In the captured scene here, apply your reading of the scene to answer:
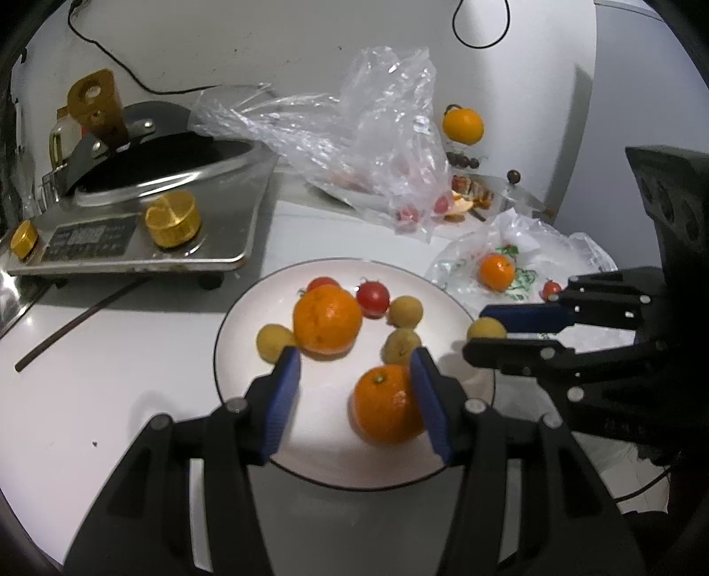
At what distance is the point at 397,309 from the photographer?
0.199 metres

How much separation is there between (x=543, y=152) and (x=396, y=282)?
2.971ft

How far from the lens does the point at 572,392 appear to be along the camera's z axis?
7.3 centimetres

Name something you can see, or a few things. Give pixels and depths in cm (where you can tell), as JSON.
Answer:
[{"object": "tan longan", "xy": [486, 329], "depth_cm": 13.7}, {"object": "smaller orange", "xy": [385, 403], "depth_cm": 11.6}, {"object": "induction cooker", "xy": [133, 239], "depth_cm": 15.3}, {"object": "clear bag", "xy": [377, 145]}, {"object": "dark stick", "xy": [79, 319]}, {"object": "white plate", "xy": [319, 442], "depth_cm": 12.9}]

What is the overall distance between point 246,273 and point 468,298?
223 mm

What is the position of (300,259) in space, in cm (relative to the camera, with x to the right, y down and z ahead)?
(-5.5, -2.8, 27.9)

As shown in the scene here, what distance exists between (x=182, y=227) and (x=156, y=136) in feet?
0.770

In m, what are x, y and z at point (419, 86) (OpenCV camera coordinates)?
(0.093, -0.278, 0.296)

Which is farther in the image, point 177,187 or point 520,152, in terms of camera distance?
point 520,152

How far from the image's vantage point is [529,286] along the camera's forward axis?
297 mm

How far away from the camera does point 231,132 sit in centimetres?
29.9

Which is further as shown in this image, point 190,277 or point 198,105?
point 198,105

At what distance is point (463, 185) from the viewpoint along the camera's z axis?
0.496 meters

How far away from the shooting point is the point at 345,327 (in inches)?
6.26

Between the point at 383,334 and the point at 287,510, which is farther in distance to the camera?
the point at 383,334

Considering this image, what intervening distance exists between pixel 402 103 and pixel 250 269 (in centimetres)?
27.7

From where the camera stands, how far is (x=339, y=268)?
0.224 meters

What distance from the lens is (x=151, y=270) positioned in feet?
0.492
